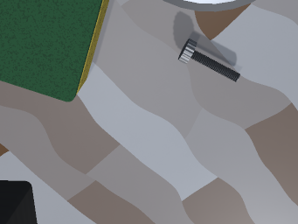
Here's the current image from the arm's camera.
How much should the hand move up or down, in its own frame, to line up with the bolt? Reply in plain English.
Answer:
To bring the jaws onto the bolt vertically in the wrist view, the gripper should travel 0.5 centimeters up.
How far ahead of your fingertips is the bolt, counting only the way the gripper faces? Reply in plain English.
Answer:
Projected onto the approach axis, the distance from the fingertips to the bolt comes to 12.1 centimeters.
